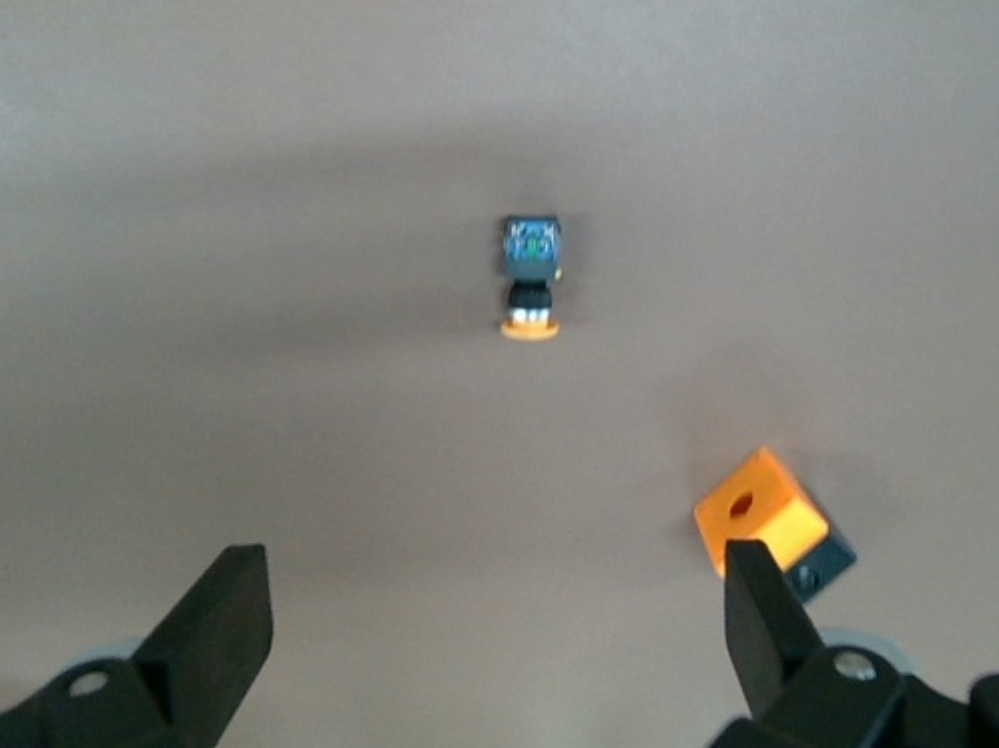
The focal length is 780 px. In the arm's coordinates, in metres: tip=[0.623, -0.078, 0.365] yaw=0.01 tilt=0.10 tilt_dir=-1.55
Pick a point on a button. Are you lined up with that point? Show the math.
Button: pixel (530, 275)
Going straight down, the gripper lands at: (525, 251)
Gap right in the image ≈ 0.003 m
Gap up in the image ≈ -0.016 m
Image right, in the arm's axes = (cos(yaw), sin(yaw)) = (cos(0.01), sin(0.01)) = (1.000, 0.010)
Image up, in the arm's axes = (-sin(yaw), cos(yaw)) = (-0.010, 1.000)
Move = gap right * image right + gap up * image up = 0.003 * (1.000, 0.010) + (-0.016) * (-0.010, 1.000) = (0.003, -0.016) m
New position = tip + move = (0.623, -0.078) + (0.003, -0.016) = (0.626, -0.094) m
Distance to move = sqrt(0.003^2 + (-0.016)^2) = 0.016 m
Lined up (within 0.02 m)? 0.016 < 0.02, so yes
